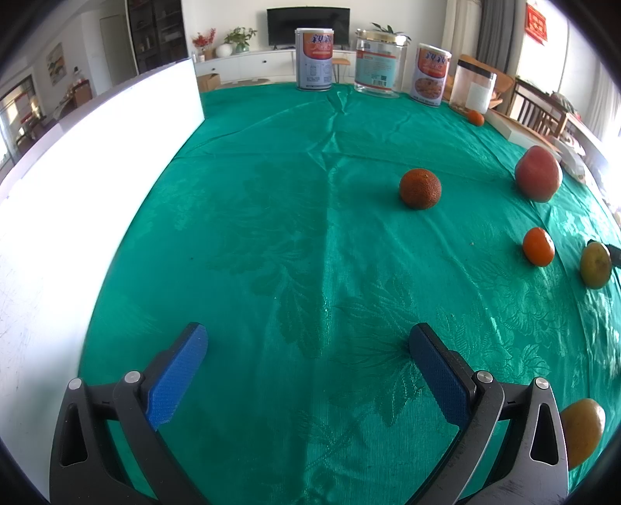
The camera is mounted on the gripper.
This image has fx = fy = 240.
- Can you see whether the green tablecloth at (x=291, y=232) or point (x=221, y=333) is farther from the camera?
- the green tablecloth at (x=291, y=232)
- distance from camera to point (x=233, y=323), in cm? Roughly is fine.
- approximately 11cm
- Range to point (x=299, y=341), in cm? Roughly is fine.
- approximately 11cm
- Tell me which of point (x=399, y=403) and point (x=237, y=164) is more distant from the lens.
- point (x=237, y=164)
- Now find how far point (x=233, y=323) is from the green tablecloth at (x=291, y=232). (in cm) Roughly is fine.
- approximately 6cm
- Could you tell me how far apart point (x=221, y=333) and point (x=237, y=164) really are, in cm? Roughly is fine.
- approximately 15cm
